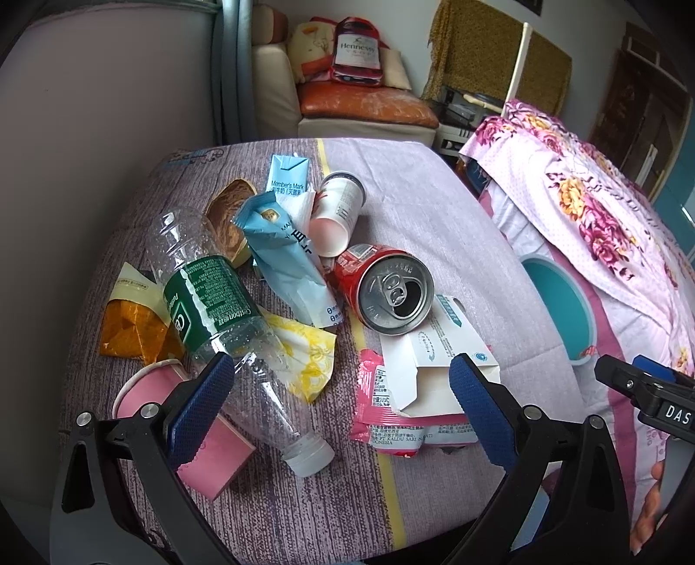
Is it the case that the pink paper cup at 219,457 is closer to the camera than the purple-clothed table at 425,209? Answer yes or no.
yes
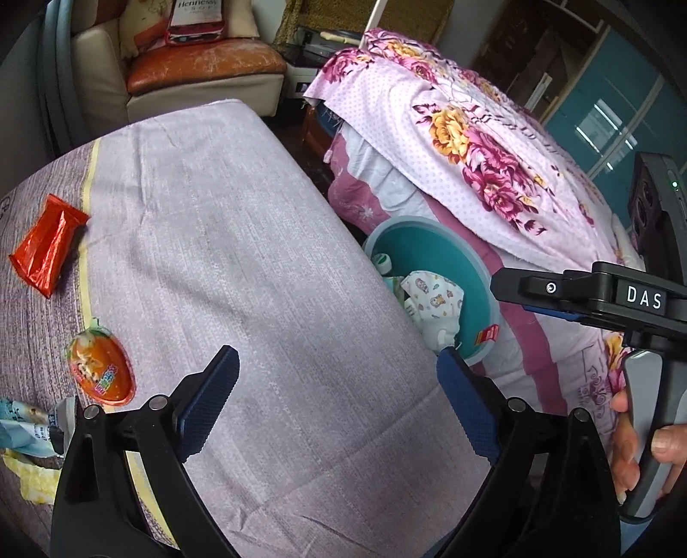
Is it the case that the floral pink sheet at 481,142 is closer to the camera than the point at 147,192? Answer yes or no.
no
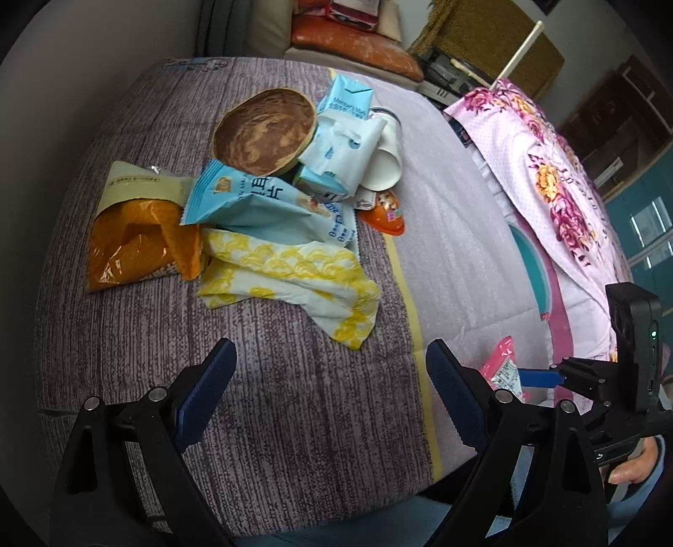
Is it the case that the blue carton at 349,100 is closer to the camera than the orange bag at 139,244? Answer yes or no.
no
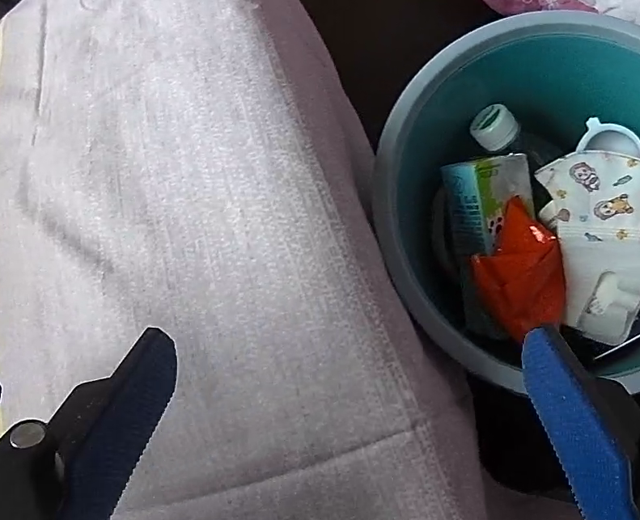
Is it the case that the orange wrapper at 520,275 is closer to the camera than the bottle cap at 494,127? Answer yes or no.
yes
